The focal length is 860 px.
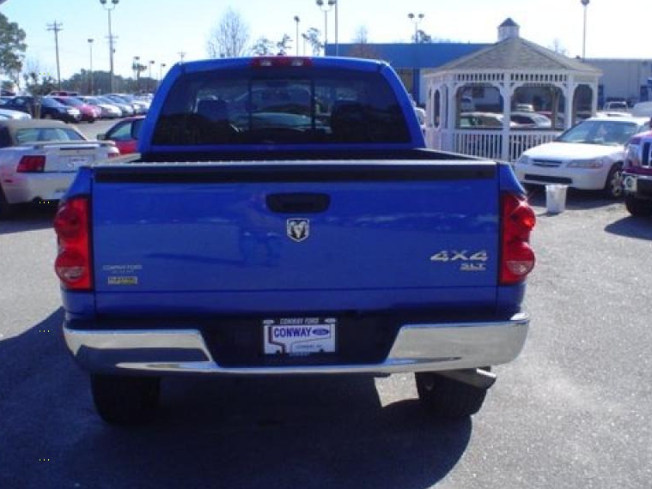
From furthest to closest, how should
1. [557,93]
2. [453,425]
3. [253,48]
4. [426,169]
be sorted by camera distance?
[253,48]
[557,93]
[453,425]
[426,169]

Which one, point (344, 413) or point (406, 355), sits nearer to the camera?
point (406, 355)

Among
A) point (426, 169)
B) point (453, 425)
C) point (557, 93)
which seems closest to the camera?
point (426, 169)

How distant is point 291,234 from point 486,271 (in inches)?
35.9

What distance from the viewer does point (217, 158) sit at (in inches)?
224

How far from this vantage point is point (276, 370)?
12.8 ft

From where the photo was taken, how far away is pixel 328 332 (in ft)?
12.9

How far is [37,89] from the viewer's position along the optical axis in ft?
214

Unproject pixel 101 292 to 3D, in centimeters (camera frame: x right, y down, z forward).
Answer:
(-100, 21, 383)

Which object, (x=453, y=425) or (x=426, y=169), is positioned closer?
(x=426, y=169)

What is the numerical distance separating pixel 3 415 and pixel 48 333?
1.83 metres

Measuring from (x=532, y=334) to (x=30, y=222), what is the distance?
8487 mm

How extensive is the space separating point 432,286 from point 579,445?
145 cm

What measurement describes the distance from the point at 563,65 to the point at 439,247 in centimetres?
1737

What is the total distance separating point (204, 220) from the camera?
12.4 ft

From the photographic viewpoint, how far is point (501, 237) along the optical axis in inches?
155

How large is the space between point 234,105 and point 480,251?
8.11 feet

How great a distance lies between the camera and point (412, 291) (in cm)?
394

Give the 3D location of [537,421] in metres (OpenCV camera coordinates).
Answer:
(1.22, 1.02, 5.02)

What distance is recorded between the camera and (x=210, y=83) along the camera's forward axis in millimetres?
5707

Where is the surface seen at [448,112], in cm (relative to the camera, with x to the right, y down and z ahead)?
(297, -319, 2085)

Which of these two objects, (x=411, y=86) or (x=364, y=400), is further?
(x=411, y=86)

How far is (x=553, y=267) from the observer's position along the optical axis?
31.6 feet
